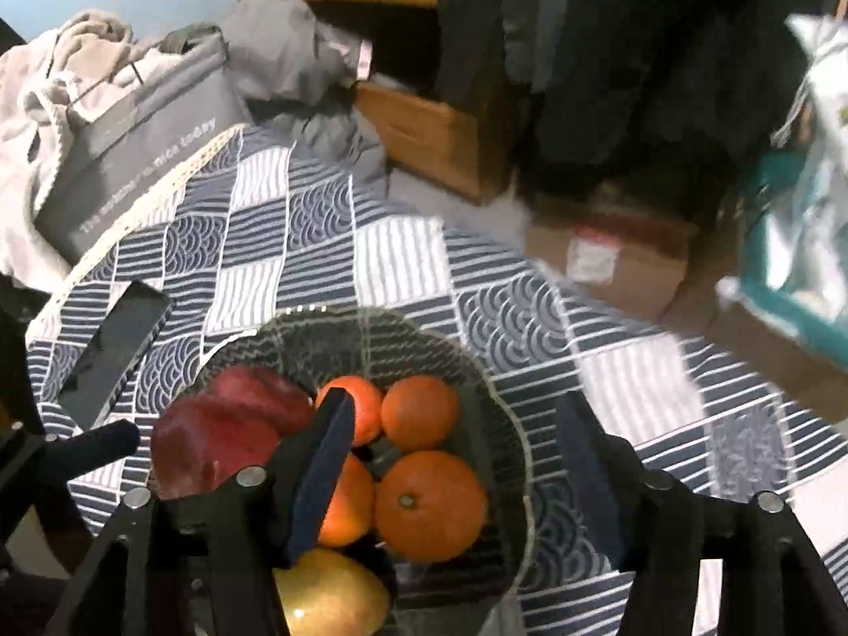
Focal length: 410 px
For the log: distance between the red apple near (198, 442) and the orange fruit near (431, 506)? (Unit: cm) Estimated: 11.5 centimetres.
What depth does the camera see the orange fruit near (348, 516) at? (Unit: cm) Estimated at 19.0 centimetres.
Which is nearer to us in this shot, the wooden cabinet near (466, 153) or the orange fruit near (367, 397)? The orange fruit, it seems.
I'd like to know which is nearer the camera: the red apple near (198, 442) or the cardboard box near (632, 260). The red apple, by the look of it.
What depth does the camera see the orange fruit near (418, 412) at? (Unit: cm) Looks like 22.8 centimetres.
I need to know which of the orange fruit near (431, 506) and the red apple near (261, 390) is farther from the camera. That's the red apple.
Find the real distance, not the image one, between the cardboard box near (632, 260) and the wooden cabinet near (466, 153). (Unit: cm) About 37.3 centimetres, straight-line.
